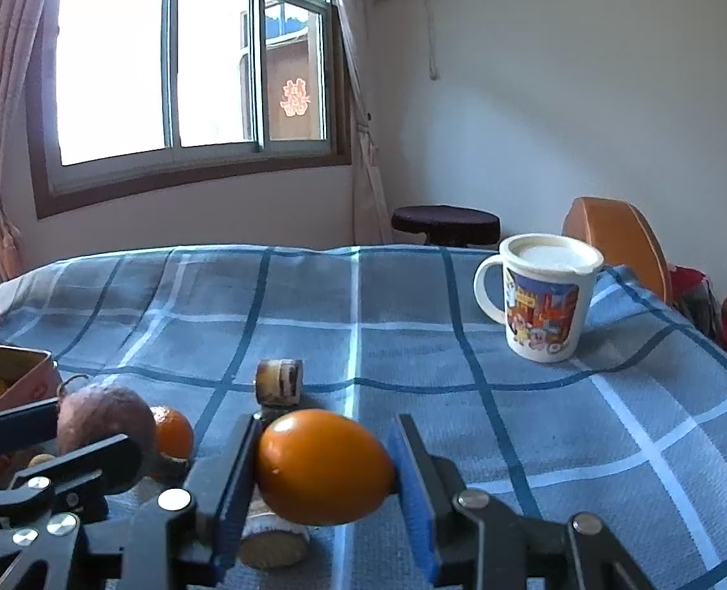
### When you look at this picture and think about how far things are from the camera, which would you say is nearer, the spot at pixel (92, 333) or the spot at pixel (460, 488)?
the spot at pixel (460, 488)

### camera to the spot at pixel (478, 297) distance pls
38.9 centimetres

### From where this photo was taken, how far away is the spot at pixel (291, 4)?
176.7 centimetres

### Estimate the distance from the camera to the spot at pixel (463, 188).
243.8 centimetres

